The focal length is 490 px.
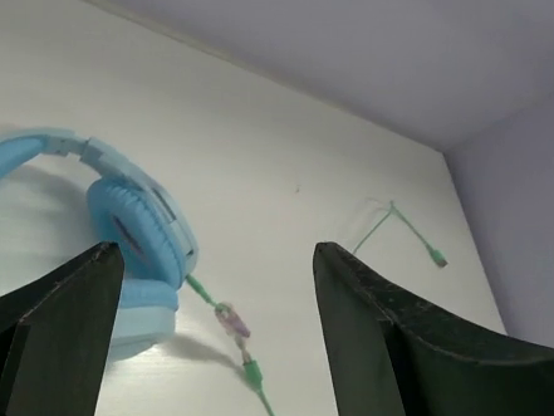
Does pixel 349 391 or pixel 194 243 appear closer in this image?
pixel 349 391

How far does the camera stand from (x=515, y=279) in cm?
91.2

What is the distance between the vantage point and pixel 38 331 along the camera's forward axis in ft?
0.284

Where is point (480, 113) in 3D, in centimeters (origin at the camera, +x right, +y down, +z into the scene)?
(38.6, -18.0, 96.4)

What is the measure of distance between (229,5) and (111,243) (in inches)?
22.76

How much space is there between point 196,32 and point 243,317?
0.402 meters

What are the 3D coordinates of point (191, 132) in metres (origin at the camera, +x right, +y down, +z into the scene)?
(-0.106, -0.093, 0.597)

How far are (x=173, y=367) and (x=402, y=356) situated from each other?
40.7cm

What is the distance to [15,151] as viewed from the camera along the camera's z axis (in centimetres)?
38.1

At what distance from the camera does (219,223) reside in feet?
1.847

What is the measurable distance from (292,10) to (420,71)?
0.879ft

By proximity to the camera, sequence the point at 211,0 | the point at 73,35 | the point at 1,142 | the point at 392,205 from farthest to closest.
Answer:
1. the point at 392,205
2. the point at 211,0
3. the point at 73,35
4. the point at 1,142

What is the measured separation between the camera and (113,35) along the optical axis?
0.583 m

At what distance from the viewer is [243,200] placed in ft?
1.982

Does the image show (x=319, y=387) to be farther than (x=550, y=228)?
No

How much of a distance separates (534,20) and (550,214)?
329 millimetres

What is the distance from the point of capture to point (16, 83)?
46.6 cm

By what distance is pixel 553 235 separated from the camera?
879mm

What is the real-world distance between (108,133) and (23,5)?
0.175 m

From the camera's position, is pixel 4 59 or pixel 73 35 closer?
pixel 4 59

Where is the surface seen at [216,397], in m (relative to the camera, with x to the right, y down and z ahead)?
(-0.058, 0.179, 0.464)

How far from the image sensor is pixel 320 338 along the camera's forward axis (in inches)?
23.15

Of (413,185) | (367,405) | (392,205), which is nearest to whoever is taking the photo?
(367,405)
